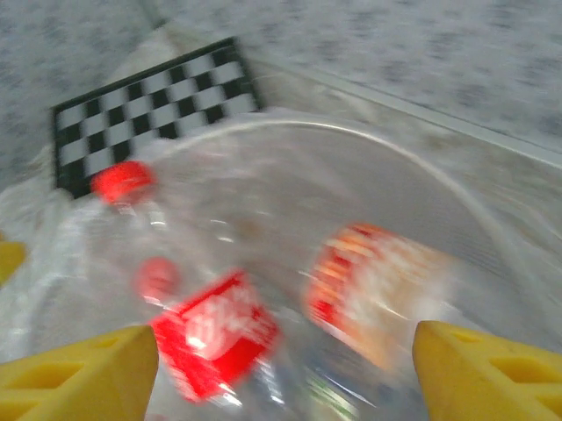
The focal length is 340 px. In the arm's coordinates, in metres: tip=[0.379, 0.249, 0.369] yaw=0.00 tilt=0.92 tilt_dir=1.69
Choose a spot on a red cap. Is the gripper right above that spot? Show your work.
Red cap: pixel (127, 177)
Going straight down, the gripper lands at: (332, 373)
Error right in the picture ≈ -0.094 m
Error up in the picture ≈ 0.091 m
Picture right, in the arm's axes = (cos(yaw), sin(yaw)) = (cos(0.00), sin(0.00)) = (1.000, 0.000)
Picture up, in the arm's axes = (-sin(yaw), cos(yaw)) = (0.000, 1.000)
Move = error right × picture right + error up × picture up = -0.094 × (1.000, 0.000) + 0.091 × (0.000, 1.000) = (-0.094, 0.091) m
Goal = tip + move = (0.379, 0.249) + (-0.094, 0.091) = (0.285, 0.340) m
Length of the move = √((-0.094)² + 0.091²) = 0.131 m
Lined up (within 0.02 m)? 0.131 ≥ 0.02, so no
